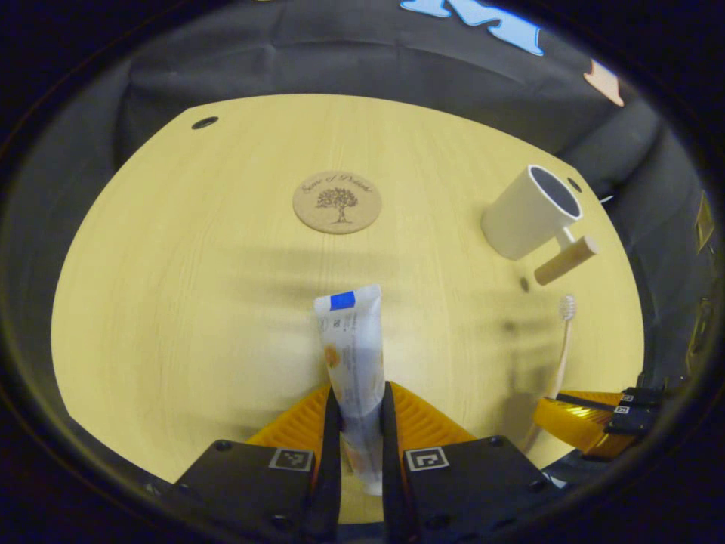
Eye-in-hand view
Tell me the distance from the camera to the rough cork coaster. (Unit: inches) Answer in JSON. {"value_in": 10}
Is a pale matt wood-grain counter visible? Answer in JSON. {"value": true}
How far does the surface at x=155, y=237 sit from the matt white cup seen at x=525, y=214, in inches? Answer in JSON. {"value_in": 16}
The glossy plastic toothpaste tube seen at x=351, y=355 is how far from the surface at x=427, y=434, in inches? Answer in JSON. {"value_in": 2}
